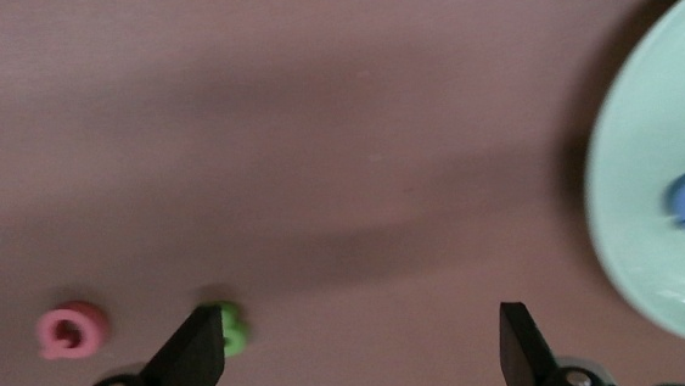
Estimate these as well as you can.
[request] Which of the image's two halves, left or right, should you print if you want the part of the pale green plate @ (681, 90) out of the print?
[reply] left
[request] Which side of the frame should the arm head for if it wants to touch the pink letter @ (73, 330): right or left?
[reply] left
[request] Suppose a sheet of paper hides the photo's left half. Would most of the pale green plate @ (681, 90) be hidden?
[reply] no
[request] Which way should the gripper drift, left or right, to steer clear of the pink letter @ (73, 330)?
[reply] right
